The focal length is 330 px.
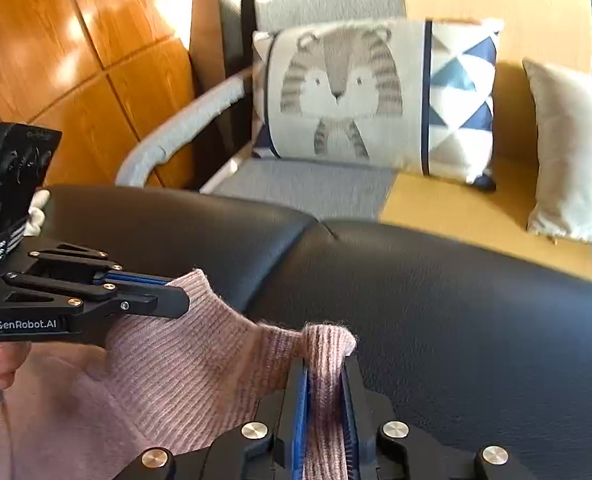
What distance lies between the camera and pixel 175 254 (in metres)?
0.267

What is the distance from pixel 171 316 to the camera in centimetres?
17.0

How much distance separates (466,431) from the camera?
119 millimetres

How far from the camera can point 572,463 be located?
8.5 centimetres

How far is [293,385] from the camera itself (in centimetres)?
9.6

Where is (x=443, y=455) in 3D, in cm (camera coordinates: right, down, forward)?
(3.4, 4.9, 5.7)

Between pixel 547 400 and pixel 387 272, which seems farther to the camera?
pixel 387 272

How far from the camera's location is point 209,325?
17.0 centimetres

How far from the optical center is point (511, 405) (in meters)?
0.119

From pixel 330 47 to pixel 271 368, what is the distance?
598mm

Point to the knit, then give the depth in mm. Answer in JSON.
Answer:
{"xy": [175, 380], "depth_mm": 154}

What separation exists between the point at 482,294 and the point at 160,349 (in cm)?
18.9

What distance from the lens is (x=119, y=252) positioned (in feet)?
0.965

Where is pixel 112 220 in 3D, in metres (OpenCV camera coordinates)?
(-0.221, -0.030, 0.351)

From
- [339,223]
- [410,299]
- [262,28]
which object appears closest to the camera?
[410,299]

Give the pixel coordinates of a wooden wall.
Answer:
[33,35]

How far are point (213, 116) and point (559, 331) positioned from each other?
2.337 ft

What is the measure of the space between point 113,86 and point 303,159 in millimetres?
787

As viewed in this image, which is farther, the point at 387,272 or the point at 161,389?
the point at 387,272
